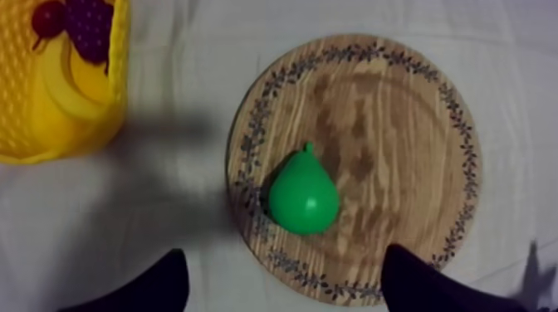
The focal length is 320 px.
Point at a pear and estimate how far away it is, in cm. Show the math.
Pixel: (305, 197)
Edges: (283, 166), (319, 232)
Apparent span = sqrt((319 - 283)^2 + (232 - 166)^2) = 75 px
Real span: about 8.0 cm
Distance from the camera = focal length * real span / apparent span = 320 * 8.0 / 75 = 34.1 cm
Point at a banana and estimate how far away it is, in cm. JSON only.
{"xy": [67, 92], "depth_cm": 31.6}
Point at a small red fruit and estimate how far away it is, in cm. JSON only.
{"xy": [49, 17], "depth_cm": 29.0}
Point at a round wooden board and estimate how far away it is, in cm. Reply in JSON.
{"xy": [391, 124], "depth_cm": 38.6}
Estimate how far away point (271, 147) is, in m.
0.367
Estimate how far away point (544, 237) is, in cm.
41.1
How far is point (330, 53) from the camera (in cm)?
38.0
